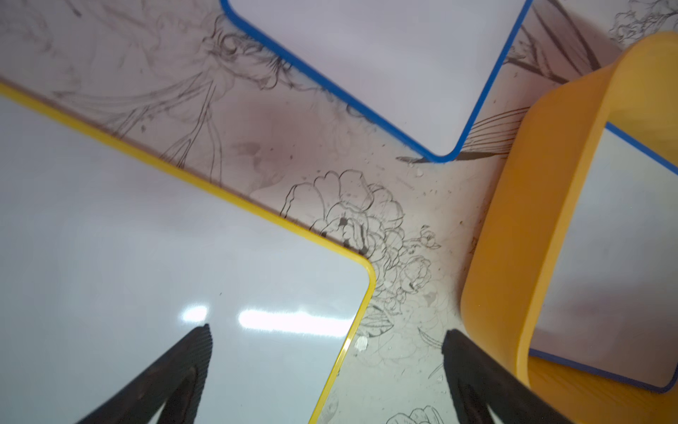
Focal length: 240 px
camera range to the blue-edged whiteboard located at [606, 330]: 0.255 m.
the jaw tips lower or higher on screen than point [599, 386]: Higher.
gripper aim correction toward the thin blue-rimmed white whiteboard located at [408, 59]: Right by 0.064 m / up by 0.101 m.
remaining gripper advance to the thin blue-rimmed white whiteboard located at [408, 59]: 0.154 m.
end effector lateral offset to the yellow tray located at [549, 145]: Right by 0.158 m.
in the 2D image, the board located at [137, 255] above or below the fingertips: Above.
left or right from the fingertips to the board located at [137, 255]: Left.
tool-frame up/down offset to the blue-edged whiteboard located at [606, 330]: Down by 0.138 m.
